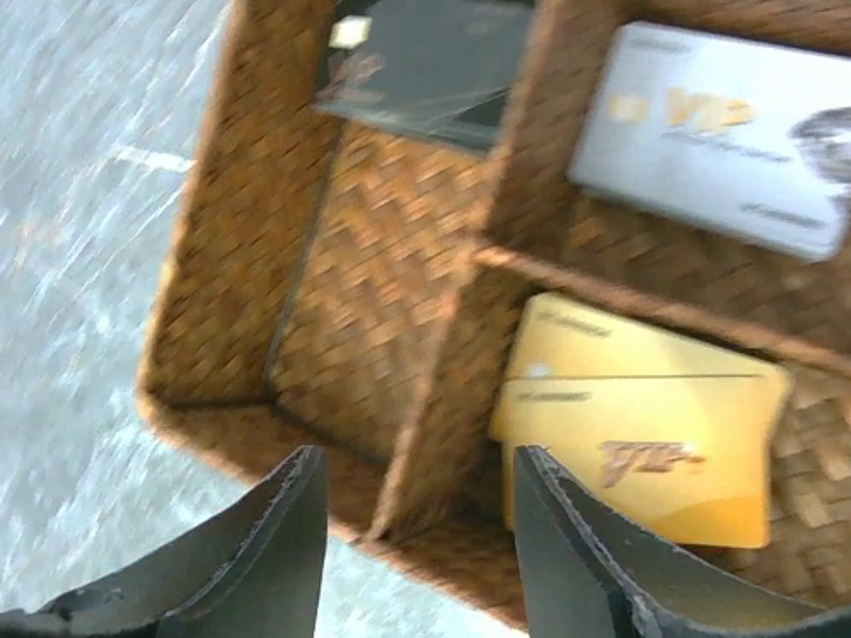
In OpenGL-style texture coordinates with v = 0 at the bottom of the image, which has the greater v, the gold card near (577,342) or the thin credit card near (739,128)?
the thin credit card
With y measured upward from the image's bottom edge, which of the gold card near (577,342) or the thin credit card near (739,128) comes first when sorting by y descending?
the thin credit card
Someone behind the camera is looking at the thin credit card near (739,128). Which way should they turn their head to see the gold card near (577,342), right or left?
left
Suppose the gold card near (577,342) leans over sideways onto the thin credit card near (739,128). Which side of the gold card near (577,342) should be propped, right or left, camera's view?
right
